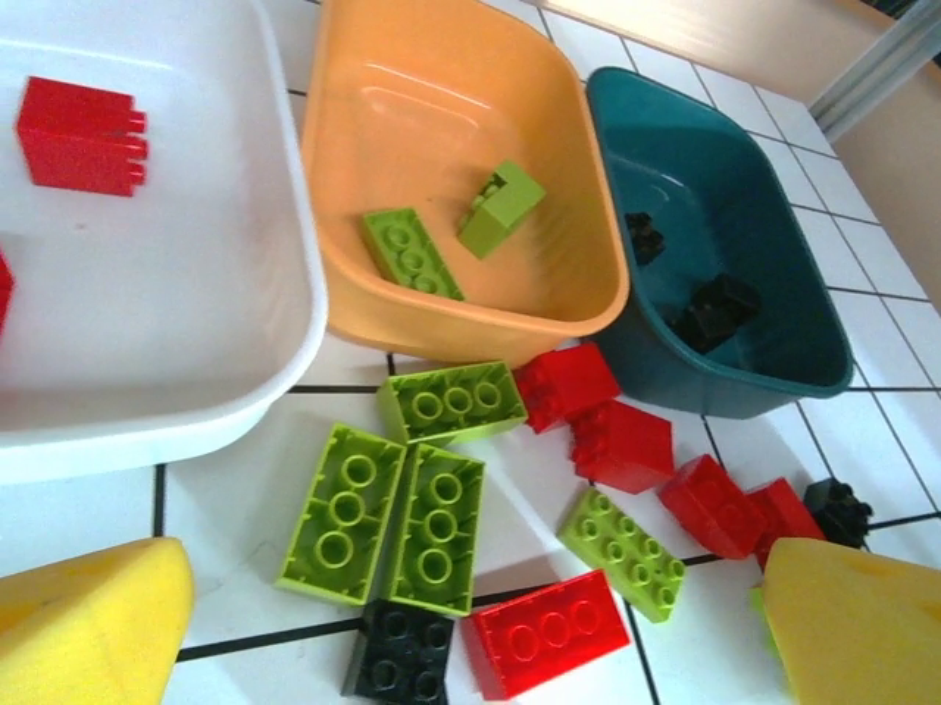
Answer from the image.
The loose bricks lie at roughly 23.9cm from the camera.
The estimated width of the loose bricks is 3.0cm.
The orange tray at pixel (428, 119) and the loose bricks at pixel (438, 520) are 27.0cm apart.
The orange tray lies at roughly 38.7cm from the camera.
The object referred to as the loose bricks is roughly 6.3cm long.
